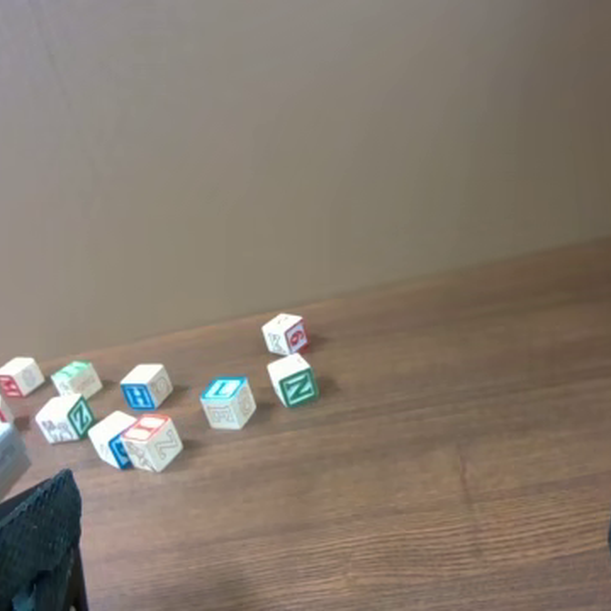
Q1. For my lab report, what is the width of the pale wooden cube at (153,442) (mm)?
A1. 40

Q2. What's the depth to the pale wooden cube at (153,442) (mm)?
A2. 412

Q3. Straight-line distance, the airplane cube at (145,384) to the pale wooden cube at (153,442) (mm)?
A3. 90

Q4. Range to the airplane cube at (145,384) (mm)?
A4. 488

